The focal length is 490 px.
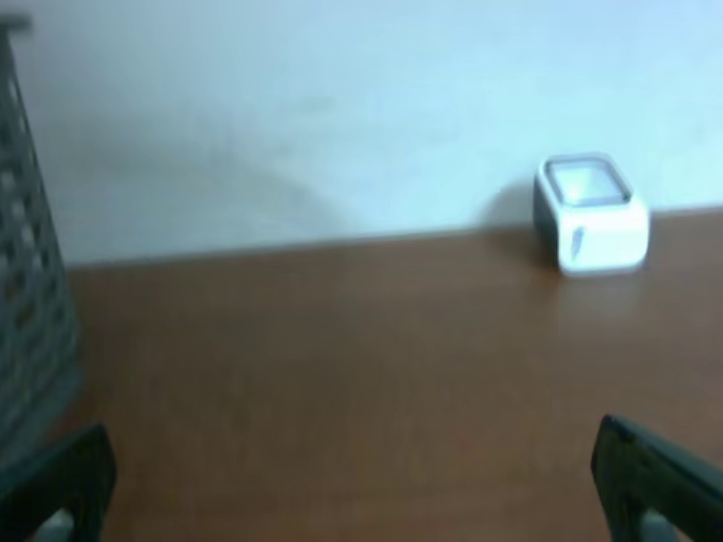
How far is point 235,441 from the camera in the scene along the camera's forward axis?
34.3cm

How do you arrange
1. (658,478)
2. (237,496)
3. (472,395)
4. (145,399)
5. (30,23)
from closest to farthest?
(658,478)
(237,496)
(472,395)
(145,399)
(30,23)

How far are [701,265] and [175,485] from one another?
1.741 ft

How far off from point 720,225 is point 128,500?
0.678m

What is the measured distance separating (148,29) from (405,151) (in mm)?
325

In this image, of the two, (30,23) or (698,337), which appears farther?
(30,23)

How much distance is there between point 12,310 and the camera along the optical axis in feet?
1.071

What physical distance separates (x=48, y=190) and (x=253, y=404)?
459mm

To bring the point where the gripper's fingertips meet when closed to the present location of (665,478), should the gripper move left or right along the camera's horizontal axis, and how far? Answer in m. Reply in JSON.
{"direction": "right", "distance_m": 0.048}

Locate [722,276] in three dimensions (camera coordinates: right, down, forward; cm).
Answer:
(35.9, 0.5, 48.5)

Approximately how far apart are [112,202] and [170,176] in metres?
0.090

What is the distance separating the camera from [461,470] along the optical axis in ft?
1.010

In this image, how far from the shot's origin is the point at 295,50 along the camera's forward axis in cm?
55.4

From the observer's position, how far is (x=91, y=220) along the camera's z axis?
0.648 meters

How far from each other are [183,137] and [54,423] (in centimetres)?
36.0

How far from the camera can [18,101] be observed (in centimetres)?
32.5

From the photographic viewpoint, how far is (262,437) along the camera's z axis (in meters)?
0.346

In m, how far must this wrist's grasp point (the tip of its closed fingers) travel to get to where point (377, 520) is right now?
0.217

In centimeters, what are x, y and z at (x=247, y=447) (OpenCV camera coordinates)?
(-7.9, 12.3, 33.8)

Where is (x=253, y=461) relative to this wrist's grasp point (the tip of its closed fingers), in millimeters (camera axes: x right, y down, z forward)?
(-71, 94, 232)

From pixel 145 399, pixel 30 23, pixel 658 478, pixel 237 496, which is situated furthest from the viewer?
pixel 30 23

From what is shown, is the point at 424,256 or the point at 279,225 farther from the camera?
the point at 279,225

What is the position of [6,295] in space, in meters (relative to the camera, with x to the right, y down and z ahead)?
(-0.235, 0.016, 0.319)

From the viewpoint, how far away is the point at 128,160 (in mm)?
610

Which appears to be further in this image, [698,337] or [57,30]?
[57,30]

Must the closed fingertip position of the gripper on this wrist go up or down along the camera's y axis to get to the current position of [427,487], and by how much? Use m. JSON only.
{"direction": "down", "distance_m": 0.098}

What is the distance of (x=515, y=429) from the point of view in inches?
13.13
